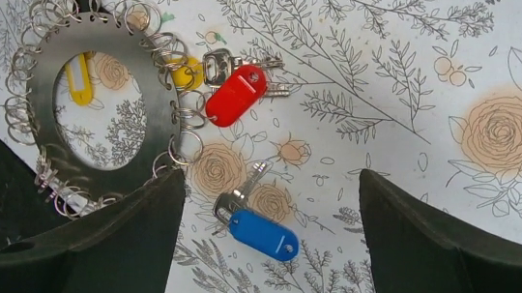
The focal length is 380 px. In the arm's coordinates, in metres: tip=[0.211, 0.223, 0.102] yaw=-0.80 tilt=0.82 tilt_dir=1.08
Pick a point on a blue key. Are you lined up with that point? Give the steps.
Blue key: pixel (250, 229)
Spot straight below the gripper: (317, 147)
Gap right in the image ≈ -0.043 m
Gap up in the image ≈ -0.056 m
Image right, in the arm's axes = (cos(yaw), sin(yaw)) = (cos(-0.80), sin(-0.80)) = (0.697, -0.717)
Image up, in the arm's axes = (-sin(yaw), cos(yaw)) = (0.717, 0.697)
Move = gap right × image right + gap up × image up = -0.043 × (0.697, -0.717) + (-0.056) × (0.717, 0.697) = (-0.070, -0.008) m
New position = tip + move = (0.211, 0.223) + (-0.070, -0.008) = (0.141, 0.215) m
Length of the move = √((-0.070)² + (-0.008)²) = 0.070 m
Lined up (within 0.02 m)? 0.070 ≥ 0.02, so no
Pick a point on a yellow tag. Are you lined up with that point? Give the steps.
Yellow tag: pixel (78, 81)
Spot straight below the gripper: (317, 147)
Gap right in the image ≈ -0.178 m
Gap up in the image ≈ 0.042 m
Image right, in the arm's axes = (cos(yaw), sin(yaw)) = (cos(-0.80), sin(-0.80)) = (0.697, -0.717)
Image up, in the arm's axes = (-sin(yaw), cos(yaw)) = (0.717, 0.697)
Move = gap right × image right + gap up × image up = -0.178 × (0.697, -0.717) + 0.042 × (0.717, 0.697) = (-0.094, 0.157) m
New position = tip + move = (0.211, 0.223) + (-0.094, 0.157) = (0.117, 0.380) m
Length of the move = √((-0.094)² + 0.157²) = 0.183 m
Lined up (within 0.02 m)? 0.183 ≥ 0.02, so no
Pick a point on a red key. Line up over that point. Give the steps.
Red key: pixel (245, 87)
Spot straight below the gripper: (317, 147)
Gap right in the image ≈ -0.044 m
Gap up in the image ≈ 0.037 m
Image right, in the arm's axes = (cos(yaw), sin(yaw)) = (cos(-0.80), sin(-0.80)) = (0.697, -0.717)
Image up, in the arm's axes = (-sin(yaw), cos(yaw)) = (0.717, 0.697)
Move = gap right × image right + gap up × image up = -0.044 × (0.697, -0.717) + 0.037 × (0.717, 0.697) = (-0.004, 0.057) m
New position = tip + move = (0.211, 0.223) + (-0.004, 0.057) = (0.207, 0.280) m
Length of the move = √((-0.004)² + 0.057²) = 0.057 m
Lined up already (within 0.02 m)? 0.057 ≥ 0.02, so no
